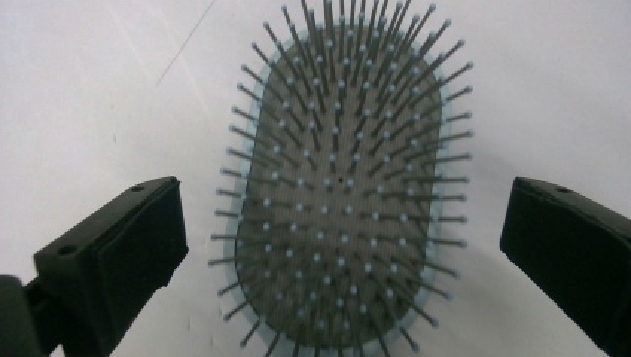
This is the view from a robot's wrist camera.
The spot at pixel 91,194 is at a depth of 13.1 cm.
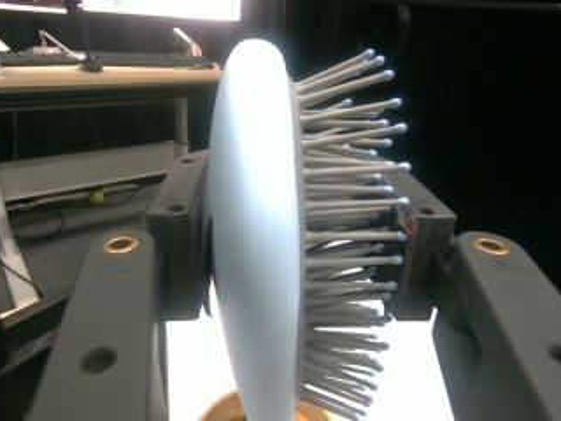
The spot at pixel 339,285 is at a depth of 9.4 cm.
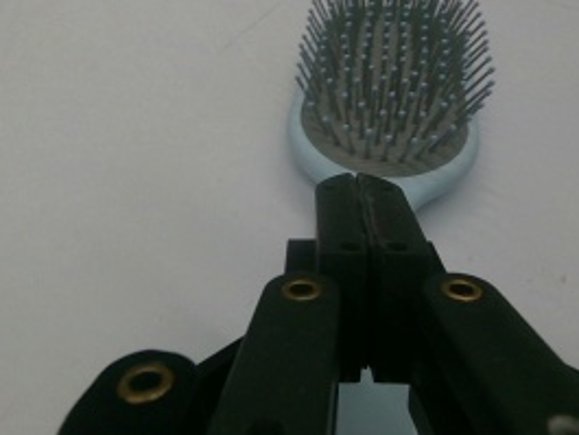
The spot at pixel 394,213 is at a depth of 9.2 cm.
